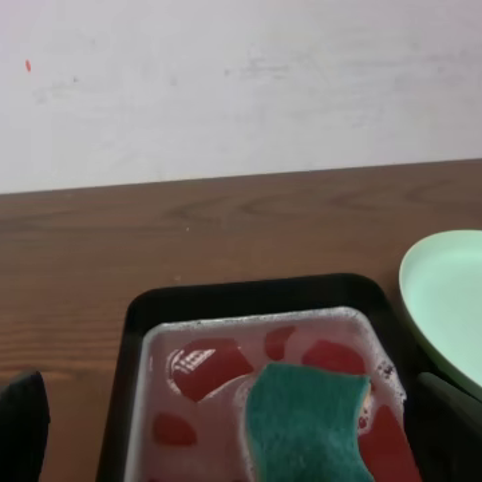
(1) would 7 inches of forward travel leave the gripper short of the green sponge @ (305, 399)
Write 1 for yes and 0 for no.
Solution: 0
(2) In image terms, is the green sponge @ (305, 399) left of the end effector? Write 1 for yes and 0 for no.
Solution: 0
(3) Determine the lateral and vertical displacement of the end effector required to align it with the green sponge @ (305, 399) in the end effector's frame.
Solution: 1.8 inches to the right, then 4.7 inches down
